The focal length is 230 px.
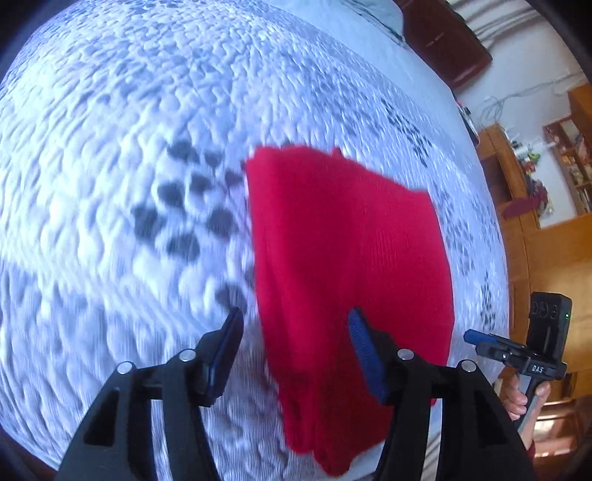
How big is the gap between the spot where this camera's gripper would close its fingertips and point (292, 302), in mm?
17

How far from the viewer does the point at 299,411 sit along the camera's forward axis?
0.448ft

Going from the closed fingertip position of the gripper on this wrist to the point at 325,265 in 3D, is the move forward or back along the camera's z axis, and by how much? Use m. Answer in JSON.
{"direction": "forward", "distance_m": 0.035}

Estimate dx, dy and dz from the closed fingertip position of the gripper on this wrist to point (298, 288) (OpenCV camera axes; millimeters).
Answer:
(3, -10, 19)

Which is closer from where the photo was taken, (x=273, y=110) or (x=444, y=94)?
(x=273, y=110)

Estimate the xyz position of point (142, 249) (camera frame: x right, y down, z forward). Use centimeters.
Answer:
(-9.1, -0.1, 11.3)

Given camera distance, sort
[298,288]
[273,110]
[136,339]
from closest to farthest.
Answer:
[136,339]
[298,288]
[273,110]

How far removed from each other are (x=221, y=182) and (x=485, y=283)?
654 mm

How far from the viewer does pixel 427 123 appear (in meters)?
0.52

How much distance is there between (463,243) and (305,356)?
0.46 metres

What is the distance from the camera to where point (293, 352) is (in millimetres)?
142

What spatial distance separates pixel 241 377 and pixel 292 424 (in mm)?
57

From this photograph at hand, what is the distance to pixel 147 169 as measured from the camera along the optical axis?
123 millimetres

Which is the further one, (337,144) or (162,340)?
(337,144)

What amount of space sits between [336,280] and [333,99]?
285mm

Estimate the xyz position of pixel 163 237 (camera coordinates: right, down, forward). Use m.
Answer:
(-0.081, -0.009, 0.122)

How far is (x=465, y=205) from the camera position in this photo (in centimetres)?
47.5

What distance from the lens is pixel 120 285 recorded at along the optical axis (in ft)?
0.33

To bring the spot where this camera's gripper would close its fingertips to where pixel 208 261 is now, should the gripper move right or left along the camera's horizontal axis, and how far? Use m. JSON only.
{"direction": "left", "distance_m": 0.055}

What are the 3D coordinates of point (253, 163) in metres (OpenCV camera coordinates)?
(-0.033, -0.069, 0.167)

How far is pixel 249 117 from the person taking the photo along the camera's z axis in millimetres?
190

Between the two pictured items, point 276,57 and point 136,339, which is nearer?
point 136,339

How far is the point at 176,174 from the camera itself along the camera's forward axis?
0.443ft

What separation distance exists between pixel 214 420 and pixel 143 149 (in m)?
0.19

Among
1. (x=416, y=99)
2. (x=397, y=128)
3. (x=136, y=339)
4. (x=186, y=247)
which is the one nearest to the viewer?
(x=136, y=339)

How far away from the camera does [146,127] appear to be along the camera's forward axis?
4.99 inches

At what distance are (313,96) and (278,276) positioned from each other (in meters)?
0.26
